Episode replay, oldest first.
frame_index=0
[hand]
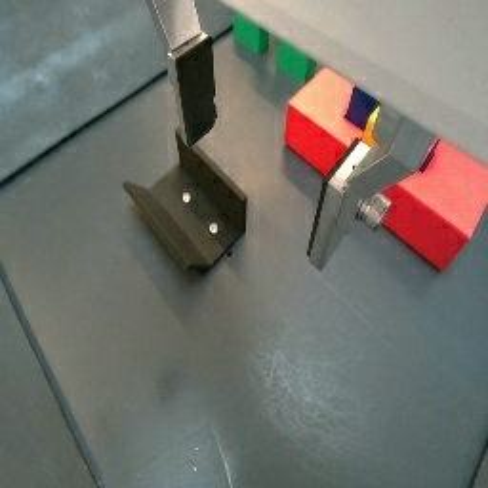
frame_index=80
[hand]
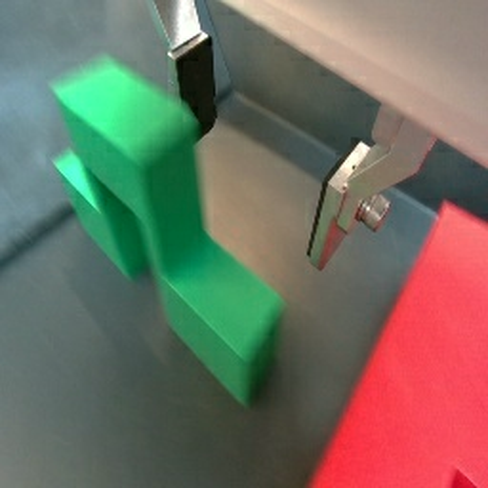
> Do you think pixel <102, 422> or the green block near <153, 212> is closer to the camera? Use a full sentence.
In this photo, of pixel <102, 422> and the green block near <153, 212>, the one closer to the camera is the green block near <153, 212>.
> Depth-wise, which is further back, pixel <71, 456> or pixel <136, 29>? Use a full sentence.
When pixel <71, 456> and pixel <136, 29> are compared by camera distance, the farther is pixel <136, 29>.
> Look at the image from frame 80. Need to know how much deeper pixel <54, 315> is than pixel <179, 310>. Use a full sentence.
Along the viewing axis, pixel <54, 315> lies beyond pixel <179, 310> by 0.035 meters.
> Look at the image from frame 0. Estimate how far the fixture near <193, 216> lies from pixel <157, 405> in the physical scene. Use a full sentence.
The straight-line distance between pixel <157, 405> and the fixture near <193, 216> is 0.164 meters.
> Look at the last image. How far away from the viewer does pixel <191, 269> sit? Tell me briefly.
Pixel <191, 269> is at a depth of 0.151 meters.
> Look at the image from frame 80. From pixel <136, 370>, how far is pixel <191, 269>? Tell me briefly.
As the crow flies, pixel <136, 370> to pixel <191, 269> is 0.061 meters.
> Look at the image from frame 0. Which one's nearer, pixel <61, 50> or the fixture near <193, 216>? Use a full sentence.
When pixel <61, 50> and the fixture near <193, 216> are compared by distance to the camera, the closer is the fixture near <193, 216>.
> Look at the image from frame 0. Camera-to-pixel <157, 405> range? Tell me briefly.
Pixel <157, 405> has a depth from the camera of 0.277 meters.
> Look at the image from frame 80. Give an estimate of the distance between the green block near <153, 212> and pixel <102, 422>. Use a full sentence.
A straight line from the green block near <153, 212> to pixel <102, 422> would be 0.095 meters long.
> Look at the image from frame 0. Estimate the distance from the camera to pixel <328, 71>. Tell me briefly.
The range from the camera to pixel <328, 71> is 0.406 meters.
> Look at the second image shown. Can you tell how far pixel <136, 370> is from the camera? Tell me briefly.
Along the camera's viewing axis, pixel <136, 370> is 0.171 meters out.
